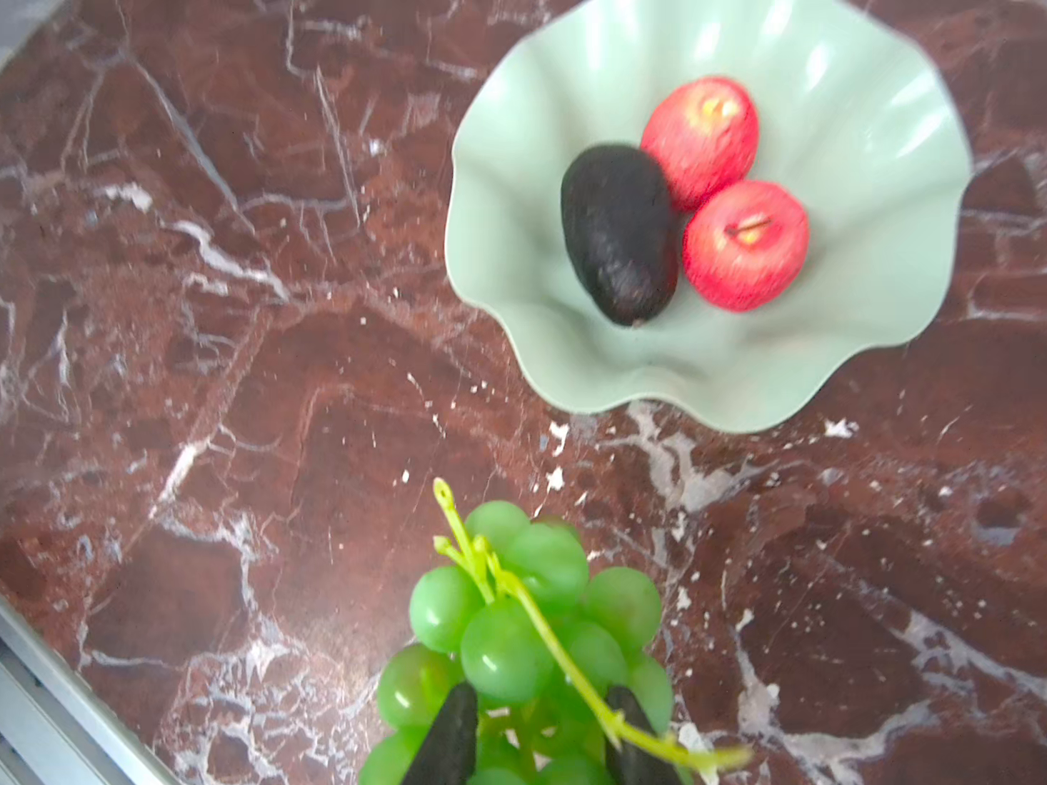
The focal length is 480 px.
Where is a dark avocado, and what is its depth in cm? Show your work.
Location: (616, 201)
Edges: (604, 144), (639, 322)
Size in the image = √((639 − 604)² + (322 − 144)²) = 181 px
Real size ≈ 8.6 cm
Distance = focal length × real size ÷ size in the image = 480 × 8.6 ÷ 181 = 22.8 cm
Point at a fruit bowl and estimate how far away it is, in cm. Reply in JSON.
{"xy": [863, 138], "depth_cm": 23.3}
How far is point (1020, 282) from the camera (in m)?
0.25
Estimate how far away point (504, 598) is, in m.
0.10
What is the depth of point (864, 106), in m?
0.23
